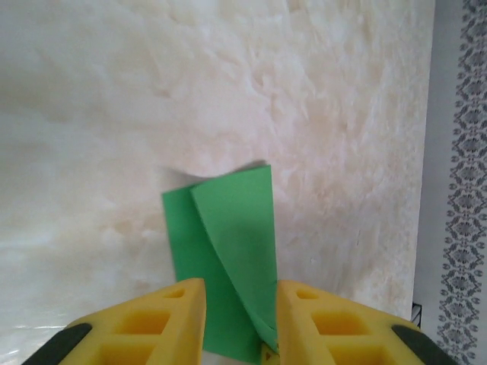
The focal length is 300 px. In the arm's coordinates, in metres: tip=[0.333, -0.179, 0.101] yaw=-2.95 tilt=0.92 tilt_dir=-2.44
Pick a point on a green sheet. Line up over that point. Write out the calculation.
Green sheet: pixel (221, 217)
Spot straight below the gripper: (111, 245)
Error right in the image ≈ 0.074 m
Error up in the image ≈ 0.006 m
Image right, in the arm's axes = (cos(yaw), sin(yaw)) = (cos(-2.95), sin(-2.95)) = (-0.982, -0.190)
Image up, in the arm's axes = (-sin(yaw), cos(yaw)) = (0.190, -0.982)
Move = error right × image right + error up × image up = 0.074 × (-0.982, -0.190) + 0.006 × (0.190, -0.982) = (-0.072, -0.020) m
Target = tip + move = (0.333, -0.179) + (-0.072, -0.020) = (0.261, -0.199) m
Length of the move = √((-0.072)² + (-0.020)²) = 0.075 m
Lined up to begin with (within 0.02 m)? 0.075 ≥ 0.02, so no
